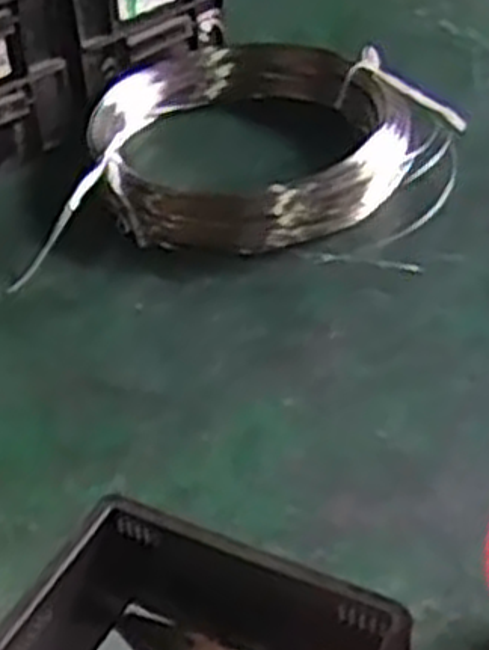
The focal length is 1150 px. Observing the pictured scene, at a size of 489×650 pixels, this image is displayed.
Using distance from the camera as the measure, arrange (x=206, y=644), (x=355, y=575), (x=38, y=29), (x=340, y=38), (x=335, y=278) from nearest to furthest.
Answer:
(x=206, y=644)
(x=355, y=575)
(x=335, y=278)
(x=38, y=29)
(x=340, y=38)

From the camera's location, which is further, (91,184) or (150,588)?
(91,184)

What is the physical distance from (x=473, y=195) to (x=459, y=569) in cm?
53.2

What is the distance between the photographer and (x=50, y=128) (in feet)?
4.800

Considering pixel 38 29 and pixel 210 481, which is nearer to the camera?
pixel 210 481

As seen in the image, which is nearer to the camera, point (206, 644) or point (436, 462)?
point (206, 644)

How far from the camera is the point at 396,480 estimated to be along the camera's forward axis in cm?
103.3

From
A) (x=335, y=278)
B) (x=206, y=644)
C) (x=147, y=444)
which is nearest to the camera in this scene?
(x=206, y=644)

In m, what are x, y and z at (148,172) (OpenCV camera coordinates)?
(-0.123, -0.196, 1.476)

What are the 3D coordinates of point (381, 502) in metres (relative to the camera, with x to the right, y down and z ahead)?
(0.118, 0.154, 1.017)

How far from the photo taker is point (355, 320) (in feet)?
3.857

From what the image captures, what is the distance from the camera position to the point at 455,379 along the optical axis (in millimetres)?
1109

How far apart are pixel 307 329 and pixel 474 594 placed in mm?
362

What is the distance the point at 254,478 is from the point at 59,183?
556 mm

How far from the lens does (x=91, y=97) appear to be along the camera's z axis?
149.3cm

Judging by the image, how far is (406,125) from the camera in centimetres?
141.6

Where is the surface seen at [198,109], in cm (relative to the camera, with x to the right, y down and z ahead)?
(-5.9, -27.8, 147.3)

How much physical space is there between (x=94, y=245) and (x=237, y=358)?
0.231 m

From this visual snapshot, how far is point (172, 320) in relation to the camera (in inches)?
48.13

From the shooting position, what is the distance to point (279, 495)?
1.019 m

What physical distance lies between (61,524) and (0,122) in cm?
59.8

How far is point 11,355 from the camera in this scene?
115.7 centimetres

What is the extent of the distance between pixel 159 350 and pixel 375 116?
46.5 centimetres
